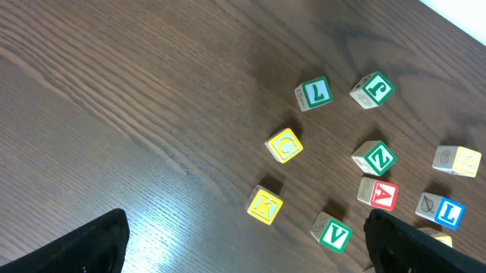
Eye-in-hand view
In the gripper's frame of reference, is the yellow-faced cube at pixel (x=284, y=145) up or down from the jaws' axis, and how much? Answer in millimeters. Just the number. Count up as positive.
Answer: -57
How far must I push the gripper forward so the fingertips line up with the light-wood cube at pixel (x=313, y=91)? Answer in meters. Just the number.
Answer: 0.203
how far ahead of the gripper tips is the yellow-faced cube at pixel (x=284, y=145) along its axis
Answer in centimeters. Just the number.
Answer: 17.2
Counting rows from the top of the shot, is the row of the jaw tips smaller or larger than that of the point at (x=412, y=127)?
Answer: Larger
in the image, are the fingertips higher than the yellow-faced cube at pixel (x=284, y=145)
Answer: No
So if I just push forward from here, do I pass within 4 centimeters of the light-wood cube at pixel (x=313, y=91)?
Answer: No
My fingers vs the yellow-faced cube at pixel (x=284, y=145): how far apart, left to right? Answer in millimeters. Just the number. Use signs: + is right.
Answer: 44
